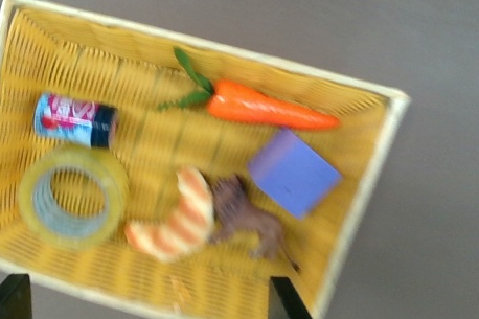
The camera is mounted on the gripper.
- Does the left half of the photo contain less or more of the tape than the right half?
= more
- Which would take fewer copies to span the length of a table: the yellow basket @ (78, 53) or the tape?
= the yellow basket
